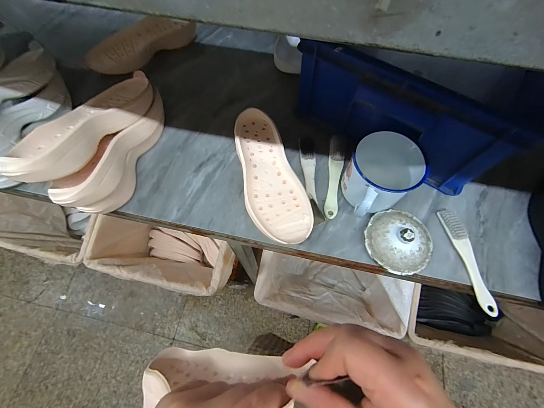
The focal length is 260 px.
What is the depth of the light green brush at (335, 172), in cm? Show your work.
Opposite edges: (339, 138), (329, 219)
Physical span across the view ≈ 14.3 cm
Apparent span = sqrt((339 - 329)^2 + (219 - 138)^2) = 82 px
Distance = focal length * physical span / apparent span = 260 * 14.3 / 82 = 45.3 cm
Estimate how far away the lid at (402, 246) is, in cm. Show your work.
Opposite edges: (364, 241), (432, 241)
Physical span across the view ≈ 10.5 cm
Apparent span = 432 - 364 = 68 px
Distance = focal length * physical span / apparent span = 260 * 10.5 / 68 = 40.1 cm
